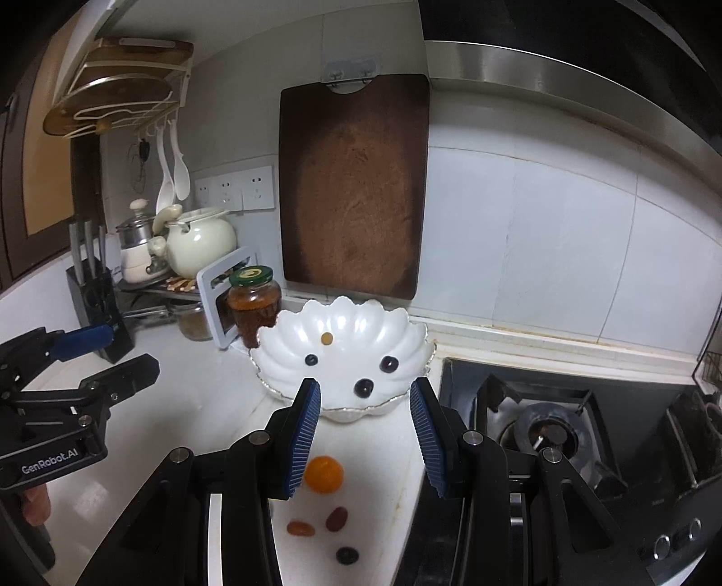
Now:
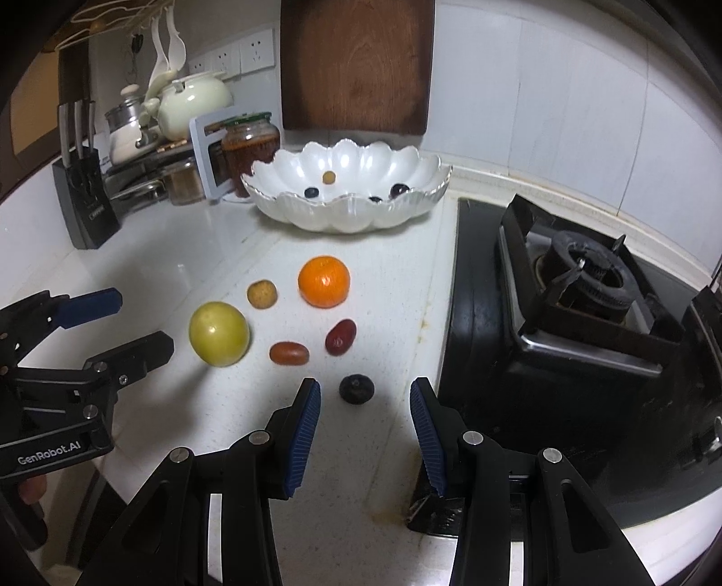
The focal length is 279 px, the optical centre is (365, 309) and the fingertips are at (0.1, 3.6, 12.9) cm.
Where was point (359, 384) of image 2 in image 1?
[348, 555]
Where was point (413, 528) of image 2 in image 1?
out of view
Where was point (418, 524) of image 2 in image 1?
out of view
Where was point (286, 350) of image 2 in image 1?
[297, 529]
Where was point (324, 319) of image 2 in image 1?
[324, 502]
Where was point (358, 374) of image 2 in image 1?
[348, 547]
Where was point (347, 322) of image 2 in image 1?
[341, 509]
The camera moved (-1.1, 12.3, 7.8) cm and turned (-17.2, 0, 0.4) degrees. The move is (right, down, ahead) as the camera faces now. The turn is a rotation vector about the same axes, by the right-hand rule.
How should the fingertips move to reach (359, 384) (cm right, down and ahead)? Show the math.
Same point in image 1: (348, 555)
Lens distortion: too large to triangulate
Depth by eye ≈ 17.6 cm
Right of the camera = (x − centre x) × depth / focal length = (359 − 365) × 17.6 / 279 = -0.4 cm
Down from the camera = (y − centre y) × depth / focal length = (384 − 309) × 17.6 / 279 = 4.7 cm
From the fingertips = (right, down, depth) − fingertips = (-0.4, 4.7, 17.6) − (0.1, 3.6, 12.9) = (-0.5, 1.1, 4.7) cm
Would closing now pinch that exact spot? no
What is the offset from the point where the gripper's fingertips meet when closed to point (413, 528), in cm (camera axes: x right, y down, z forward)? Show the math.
Same point in image 1: out of view, so can't triangulate
Depth by eye ≈ 11.4 cm
Right of the camera ≈ 2.6 cm
Down from the camera ≈ 11.8 cm
From the fingertips = (right, down, depth) − fingertips = (2.6, 11.8, 11.4) − (0.1, 3.6, 12.9) = (2.5, 8.2, -1.5) cm
Would closing now pinch that exact spot? no
